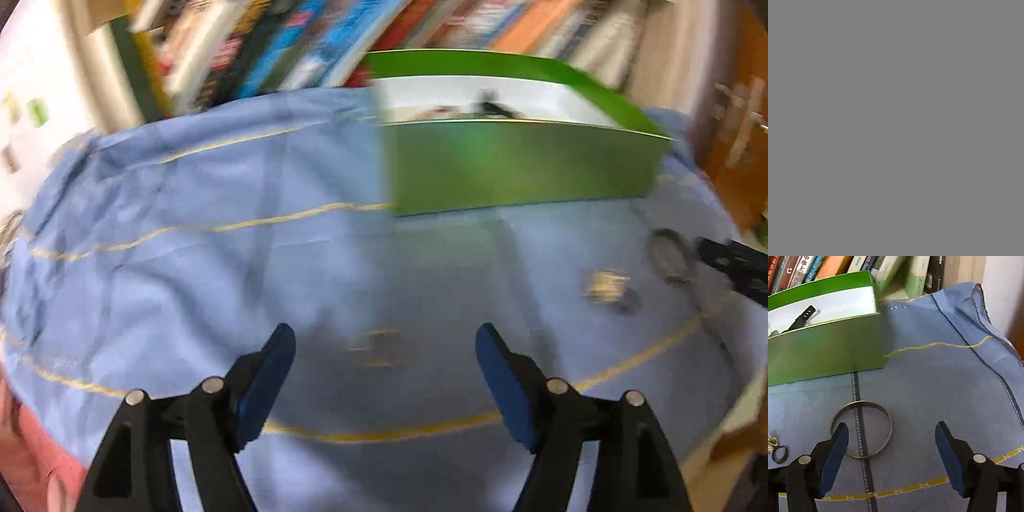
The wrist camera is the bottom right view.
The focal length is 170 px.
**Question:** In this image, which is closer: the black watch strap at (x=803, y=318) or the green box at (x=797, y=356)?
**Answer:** the green box

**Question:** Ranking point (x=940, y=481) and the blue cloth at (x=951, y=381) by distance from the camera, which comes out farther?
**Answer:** the blue cloth at (x=951, y=381)

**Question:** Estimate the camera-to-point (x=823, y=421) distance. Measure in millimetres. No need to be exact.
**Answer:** 166 mm

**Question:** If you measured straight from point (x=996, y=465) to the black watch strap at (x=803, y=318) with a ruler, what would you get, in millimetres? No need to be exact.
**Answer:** 356 mm

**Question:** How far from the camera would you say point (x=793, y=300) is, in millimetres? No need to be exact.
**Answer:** 287 mm

